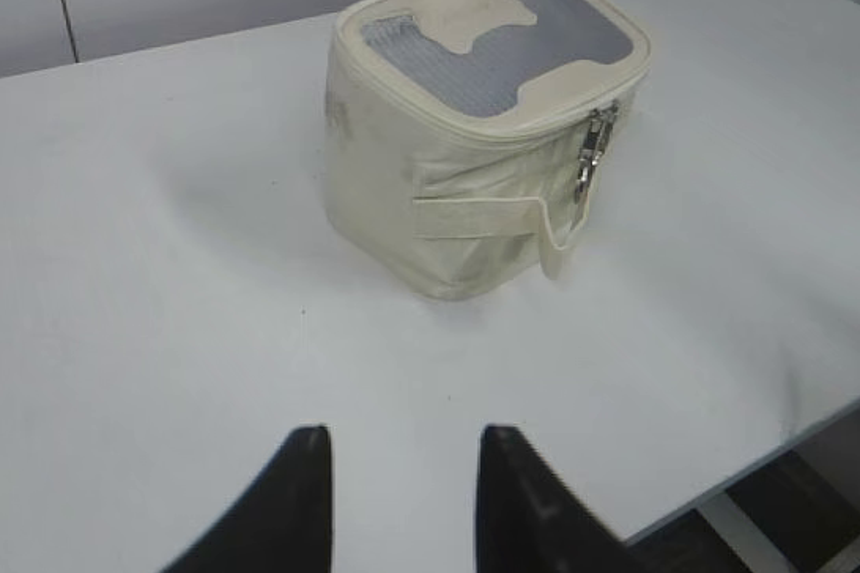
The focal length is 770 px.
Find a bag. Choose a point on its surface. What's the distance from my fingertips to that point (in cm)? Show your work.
Where the fingertips would meet: pixel (405, 496), depth ≈ 12.0 cm
Bag: pixel (484, 84), depth ≈ 39.9 cm
Ahead = object depth − fingertip depth = 39.9 − 12.0 = 27.9 cm
Right of the fingertips ≈ 4.7 cm
Down from the fingertips ≈ -13.0 cm
Total distance = √(ahead² + right² + down²) = √(27.9² + 4.7² + (-13.0)²) = 31.1 cm
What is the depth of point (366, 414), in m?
0.419
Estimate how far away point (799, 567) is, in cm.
103.2
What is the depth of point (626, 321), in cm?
47.9
